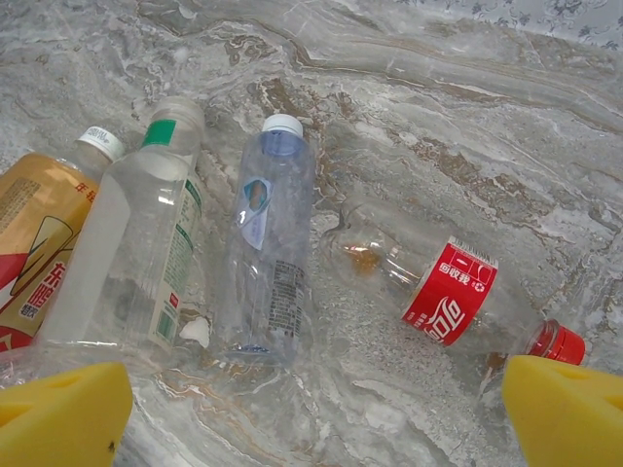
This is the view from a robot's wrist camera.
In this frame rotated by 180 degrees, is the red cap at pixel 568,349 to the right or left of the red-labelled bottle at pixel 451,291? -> Left
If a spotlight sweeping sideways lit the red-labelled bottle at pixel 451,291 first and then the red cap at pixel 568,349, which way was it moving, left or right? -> Right
